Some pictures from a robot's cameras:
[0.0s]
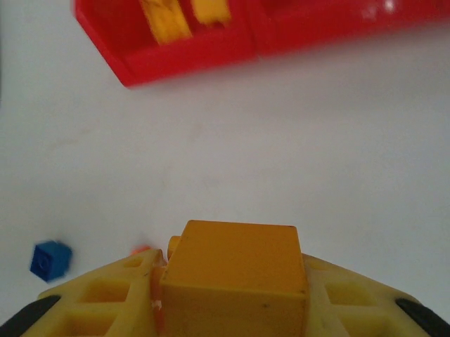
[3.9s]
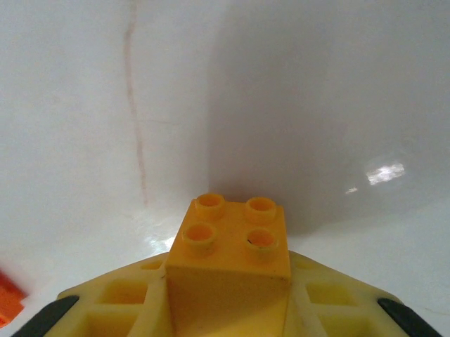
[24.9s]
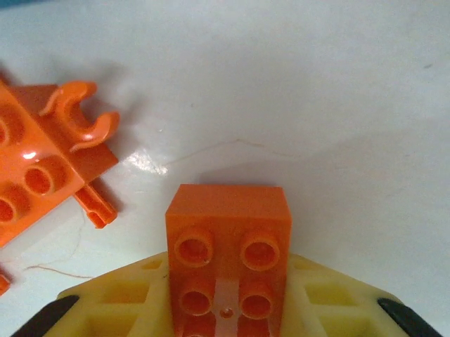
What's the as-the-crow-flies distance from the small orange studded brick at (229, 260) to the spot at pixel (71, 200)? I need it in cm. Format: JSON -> {"value_cm": 6.3}
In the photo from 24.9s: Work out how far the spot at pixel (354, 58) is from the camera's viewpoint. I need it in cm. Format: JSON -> {"value_cm": 7.4}
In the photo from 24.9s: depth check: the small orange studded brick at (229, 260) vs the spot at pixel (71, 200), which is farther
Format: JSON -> {"value": "spot at pixel (71, 200)"}
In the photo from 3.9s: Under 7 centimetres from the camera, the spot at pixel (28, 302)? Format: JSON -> {"value": false}
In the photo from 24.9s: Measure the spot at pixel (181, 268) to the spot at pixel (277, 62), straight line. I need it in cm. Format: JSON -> {"value_cm": 6.3}
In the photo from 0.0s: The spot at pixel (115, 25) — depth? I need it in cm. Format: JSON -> {"value_cm": 21.9}
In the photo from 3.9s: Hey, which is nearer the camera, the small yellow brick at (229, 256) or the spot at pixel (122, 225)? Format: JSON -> {"value": "small yellow brick at (229, 256)"}
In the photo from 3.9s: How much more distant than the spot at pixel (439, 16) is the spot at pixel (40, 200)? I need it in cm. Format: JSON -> {"value_cm": 5.1}
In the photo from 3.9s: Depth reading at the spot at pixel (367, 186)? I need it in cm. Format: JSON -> {"value_cm": 9.1}
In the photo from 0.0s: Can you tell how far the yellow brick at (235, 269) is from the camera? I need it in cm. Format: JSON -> {"value_cm": 6.7}
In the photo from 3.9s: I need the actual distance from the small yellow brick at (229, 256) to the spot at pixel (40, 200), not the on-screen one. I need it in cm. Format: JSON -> {"value_cm": 9.6}
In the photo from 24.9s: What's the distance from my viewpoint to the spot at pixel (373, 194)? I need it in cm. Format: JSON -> {"value_cm": 8.6}
